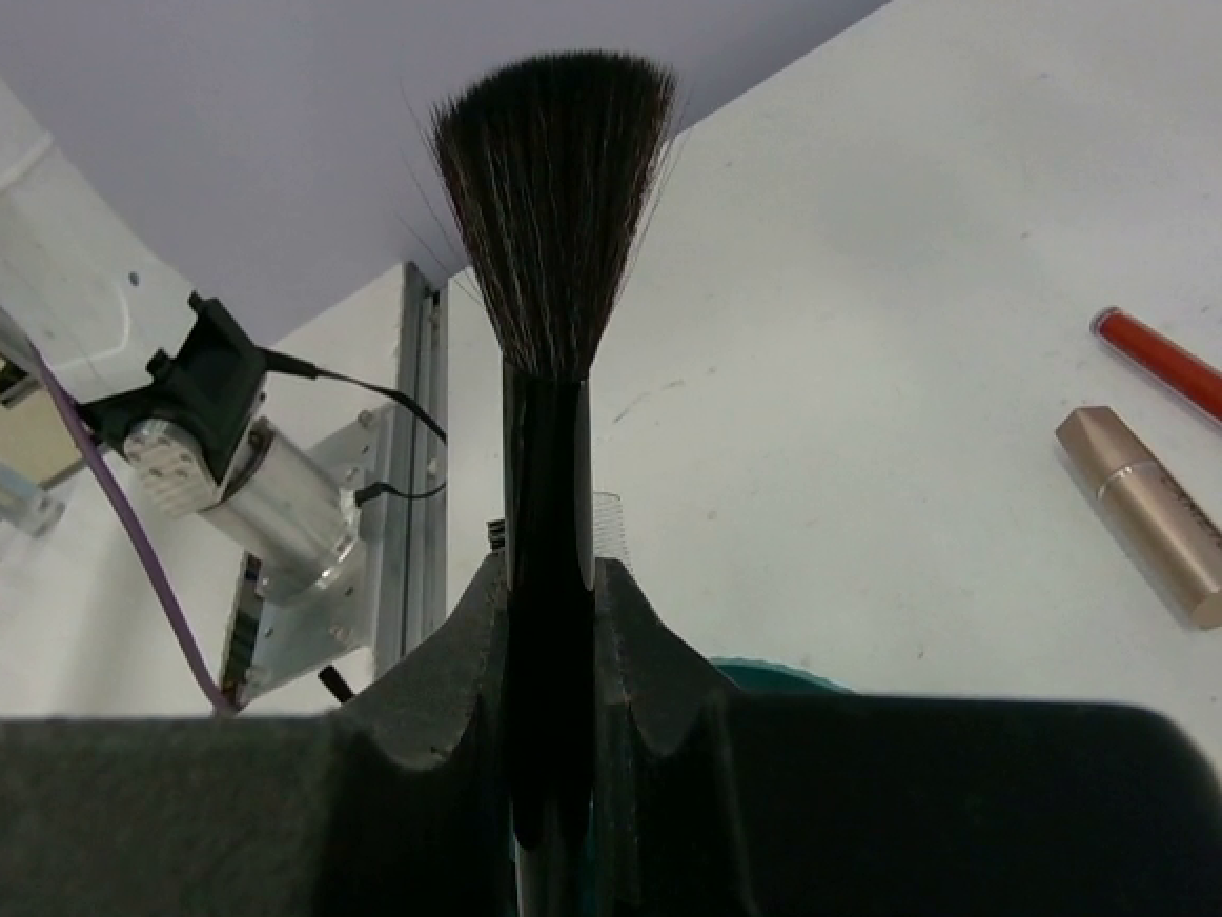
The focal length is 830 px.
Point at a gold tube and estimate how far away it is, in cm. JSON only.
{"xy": [1168, 531], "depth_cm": 24.5}
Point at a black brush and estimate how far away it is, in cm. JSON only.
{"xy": [545, 152], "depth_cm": 9.5}
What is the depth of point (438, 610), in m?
0.43
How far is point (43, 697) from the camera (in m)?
0.59
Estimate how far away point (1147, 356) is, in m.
0.29
